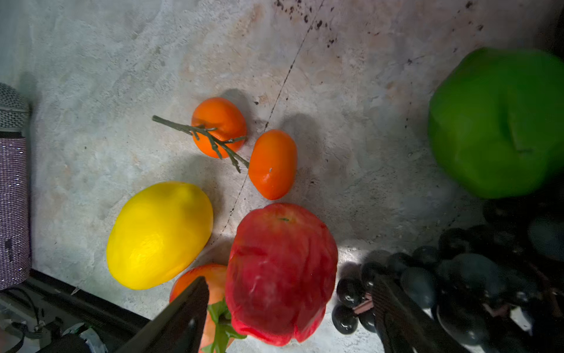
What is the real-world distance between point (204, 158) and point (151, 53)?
0.113 meters

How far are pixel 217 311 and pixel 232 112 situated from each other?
0.129 m

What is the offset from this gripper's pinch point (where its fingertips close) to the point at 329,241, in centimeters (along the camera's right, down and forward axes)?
(2.4, -1.4, 2.0)

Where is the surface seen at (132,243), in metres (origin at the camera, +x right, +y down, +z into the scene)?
(-0.102, 0.042, 0.128)

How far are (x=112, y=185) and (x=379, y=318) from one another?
0.902 feet

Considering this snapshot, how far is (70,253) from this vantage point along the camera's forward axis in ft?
0.819

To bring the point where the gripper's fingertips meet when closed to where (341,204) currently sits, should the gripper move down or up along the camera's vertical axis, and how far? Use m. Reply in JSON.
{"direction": "up", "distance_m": 0.030}

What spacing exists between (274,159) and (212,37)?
0.420 feet

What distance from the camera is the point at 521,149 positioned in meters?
0.079

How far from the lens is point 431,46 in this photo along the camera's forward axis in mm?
124

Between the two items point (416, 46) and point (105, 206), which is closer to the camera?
point (416, 46)

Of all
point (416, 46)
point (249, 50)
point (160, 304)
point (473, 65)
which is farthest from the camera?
point (160, 304)

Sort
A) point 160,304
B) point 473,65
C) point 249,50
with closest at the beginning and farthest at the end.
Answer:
point 473,65 → point 249,50 → point 160,304

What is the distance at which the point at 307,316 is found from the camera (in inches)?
3.79

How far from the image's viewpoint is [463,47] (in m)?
0.119

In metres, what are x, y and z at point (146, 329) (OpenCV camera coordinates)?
(-0.045, 0.045, 0.062)

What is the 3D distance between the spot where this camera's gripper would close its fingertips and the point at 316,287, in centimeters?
1.4

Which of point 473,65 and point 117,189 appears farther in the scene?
point 117,189

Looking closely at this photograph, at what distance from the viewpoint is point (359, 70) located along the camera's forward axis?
13.7 centimetres

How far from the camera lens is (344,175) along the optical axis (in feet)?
0.473

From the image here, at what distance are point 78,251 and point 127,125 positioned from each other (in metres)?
0.168

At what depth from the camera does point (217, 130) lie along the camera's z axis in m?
0.139

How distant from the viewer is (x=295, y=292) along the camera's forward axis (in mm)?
93

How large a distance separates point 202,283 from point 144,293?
18.9cm

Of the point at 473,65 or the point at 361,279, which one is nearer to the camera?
the point at 473,65

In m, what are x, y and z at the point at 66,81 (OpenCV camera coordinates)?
(-0.262, -0.101, 0.232)

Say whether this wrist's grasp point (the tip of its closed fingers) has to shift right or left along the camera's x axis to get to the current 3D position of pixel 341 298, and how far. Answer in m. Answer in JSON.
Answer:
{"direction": "right", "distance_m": 0.035}
